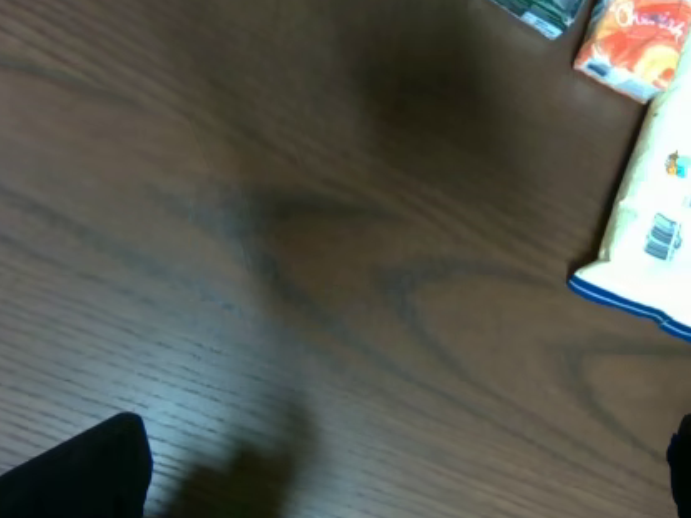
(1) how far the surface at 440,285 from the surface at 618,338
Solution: ~11.6 cm
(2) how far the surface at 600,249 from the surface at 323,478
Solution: ~19.4 cm
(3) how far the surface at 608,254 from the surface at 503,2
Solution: ~15.3 cm
